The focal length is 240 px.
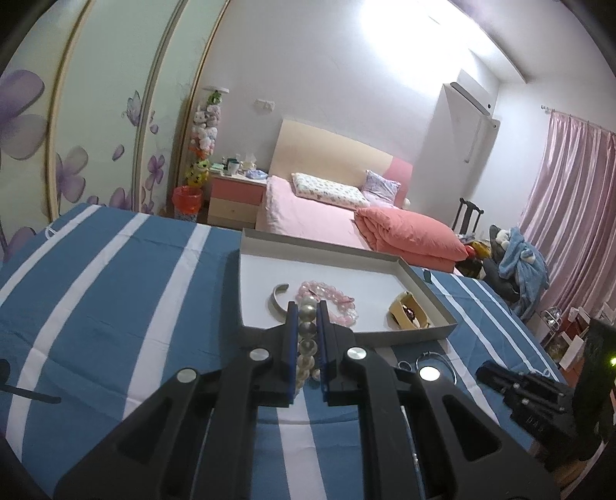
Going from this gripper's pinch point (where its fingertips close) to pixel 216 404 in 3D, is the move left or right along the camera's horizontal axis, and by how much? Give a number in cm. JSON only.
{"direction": "left", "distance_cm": 2.6}

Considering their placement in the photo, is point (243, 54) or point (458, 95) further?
point (458, 95)

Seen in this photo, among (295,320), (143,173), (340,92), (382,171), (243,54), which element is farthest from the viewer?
(382,171)

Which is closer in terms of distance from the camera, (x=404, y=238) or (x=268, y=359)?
(x=268, y=359)

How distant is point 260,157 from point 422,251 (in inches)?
63.55

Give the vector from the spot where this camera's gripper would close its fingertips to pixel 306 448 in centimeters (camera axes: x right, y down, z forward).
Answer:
(0.0, 12.6, 1.2)

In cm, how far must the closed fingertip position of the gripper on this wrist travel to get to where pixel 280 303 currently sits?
16.9

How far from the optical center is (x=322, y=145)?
204.8 cm

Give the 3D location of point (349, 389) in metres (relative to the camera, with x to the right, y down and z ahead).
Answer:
(0.014, 0.045, 0.067)

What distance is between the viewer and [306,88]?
179.9 cm

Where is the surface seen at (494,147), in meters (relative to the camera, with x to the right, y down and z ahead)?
(2.515, -1.390, 2.213)

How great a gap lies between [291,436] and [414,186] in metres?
2.795

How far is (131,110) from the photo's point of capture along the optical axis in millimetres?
822

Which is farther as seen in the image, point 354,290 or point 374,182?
point 374,182

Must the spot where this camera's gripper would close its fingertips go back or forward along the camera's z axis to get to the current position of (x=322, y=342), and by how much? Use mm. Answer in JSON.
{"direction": "back", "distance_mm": 39}

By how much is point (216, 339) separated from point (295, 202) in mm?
1513

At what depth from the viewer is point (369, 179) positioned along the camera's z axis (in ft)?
7.209

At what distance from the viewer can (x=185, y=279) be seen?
0.276 m

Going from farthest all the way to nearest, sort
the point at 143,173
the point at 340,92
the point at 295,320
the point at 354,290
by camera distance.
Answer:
the point at 340,92, the point at 143,173, the point at 354,290, the point at 295,320

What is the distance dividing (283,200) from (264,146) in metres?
0.758

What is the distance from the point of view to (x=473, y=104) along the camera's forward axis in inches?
77.62

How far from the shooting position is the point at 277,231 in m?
1.233

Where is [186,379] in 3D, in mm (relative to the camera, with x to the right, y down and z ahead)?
(-39, 42, 62)

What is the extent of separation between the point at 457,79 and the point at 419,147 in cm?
105.1

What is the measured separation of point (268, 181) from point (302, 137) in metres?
0.526

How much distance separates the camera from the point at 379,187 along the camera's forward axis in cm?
221.5

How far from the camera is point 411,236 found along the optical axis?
125.8 centimetres
